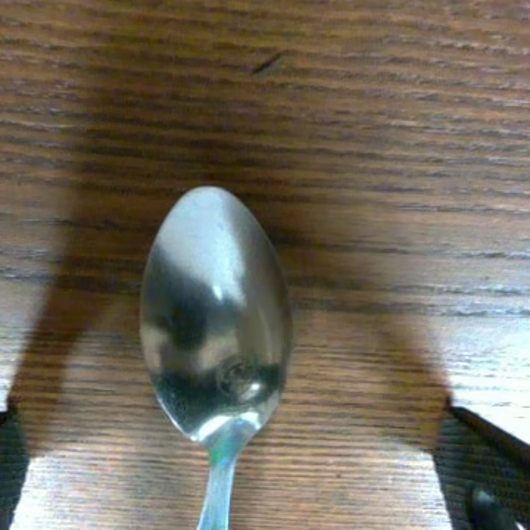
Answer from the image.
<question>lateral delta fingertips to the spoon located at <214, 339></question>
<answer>left 0.1 inches</answer>
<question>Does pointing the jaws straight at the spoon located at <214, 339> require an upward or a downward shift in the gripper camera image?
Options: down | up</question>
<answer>up</answer>
